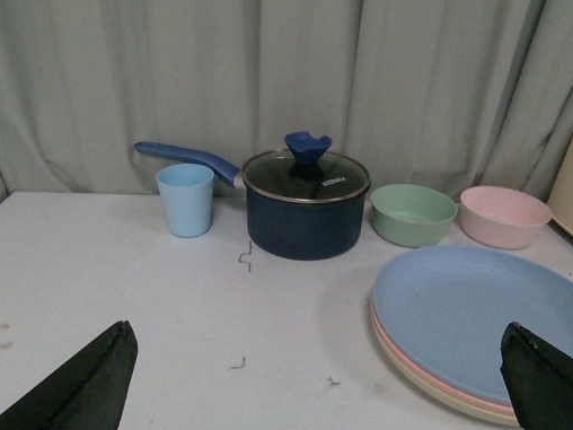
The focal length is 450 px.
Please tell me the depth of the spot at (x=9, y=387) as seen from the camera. Roughly 38.5 cm
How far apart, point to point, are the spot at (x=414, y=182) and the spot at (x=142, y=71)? Roughly 43.3 cm
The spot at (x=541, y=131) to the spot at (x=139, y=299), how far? Roughly 60.0 cm
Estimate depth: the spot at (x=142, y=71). Roughly 60.3 cm
